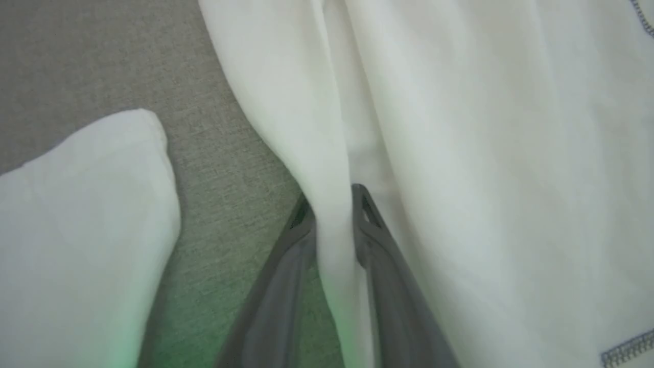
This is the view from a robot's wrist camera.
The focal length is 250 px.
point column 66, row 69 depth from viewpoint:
10.5 centimetres.
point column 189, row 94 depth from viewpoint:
10.8 centimetres.
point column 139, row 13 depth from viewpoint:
11.4 centimetres.
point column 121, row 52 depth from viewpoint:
10.8 centimetres.
